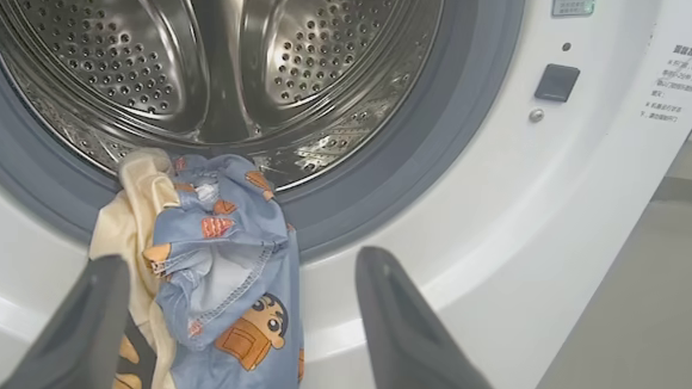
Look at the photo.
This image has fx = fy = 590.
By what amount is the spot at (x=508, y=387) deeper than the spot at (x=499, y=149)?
10.4 cm
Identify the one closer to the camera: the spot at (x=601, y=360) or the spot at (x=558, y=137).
the spot at (x=558, y=137)
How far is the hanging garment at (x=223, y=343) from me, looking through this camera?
36.7 cm
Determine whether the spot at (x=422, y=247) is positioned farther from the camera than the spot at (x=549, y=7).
yep
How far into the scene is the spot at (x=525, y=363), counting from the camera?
48.2 cm
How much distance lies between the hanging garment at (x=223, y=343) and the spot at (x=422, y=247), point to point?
15.3 cm
